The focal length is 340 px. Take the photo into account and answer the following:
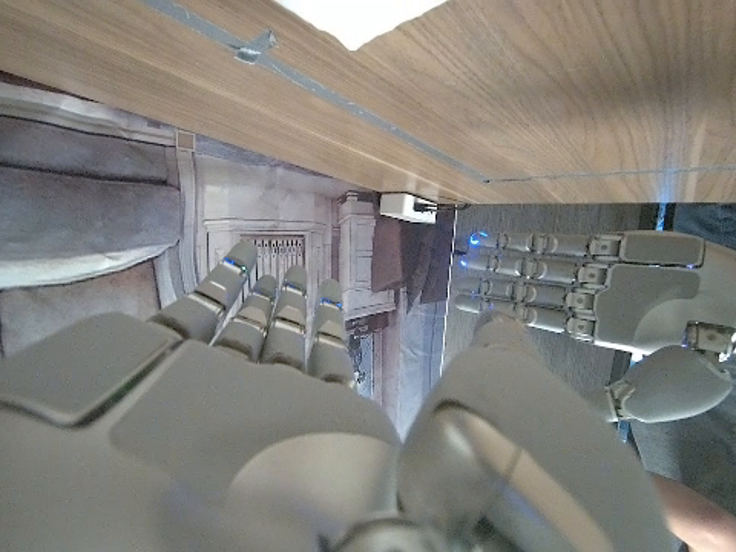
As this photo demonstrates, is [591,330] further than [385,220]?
No

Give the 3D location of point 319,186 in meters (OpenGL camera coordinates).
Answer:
(-0.101, 0.167, -0.691)

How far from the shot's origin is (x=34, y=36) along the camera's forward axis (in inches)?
10.64

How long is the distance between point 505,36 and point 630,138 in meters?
0.225

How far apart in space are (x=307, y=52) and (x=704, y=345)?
1.145 ft

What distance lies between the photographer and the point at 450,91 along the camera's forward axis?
30.0cm

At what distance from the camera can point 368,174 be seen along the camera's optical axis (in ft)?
2.080

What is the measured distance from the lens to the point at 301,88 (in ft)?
1.051

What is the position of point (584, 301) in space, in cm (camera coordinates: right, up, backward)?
(18.0, -2.0, -29.9)

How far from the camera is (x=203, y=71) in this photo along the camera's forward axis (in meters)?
0.305

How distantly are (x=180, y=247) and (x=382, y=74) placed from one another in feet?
1.272

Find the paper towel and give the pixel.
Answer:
(358, 13)

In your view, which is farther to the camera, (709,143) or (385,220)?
(385,220)

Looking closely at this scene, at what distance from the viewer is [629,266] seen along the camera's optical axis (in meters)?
0.285

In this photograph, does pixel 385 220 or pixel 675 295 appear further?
pixel 385 220

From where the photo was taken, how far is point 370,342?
0.826 metres

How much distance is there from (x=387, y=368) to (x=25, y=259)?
717mm

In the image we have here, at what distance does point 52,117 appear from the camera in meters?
0.379
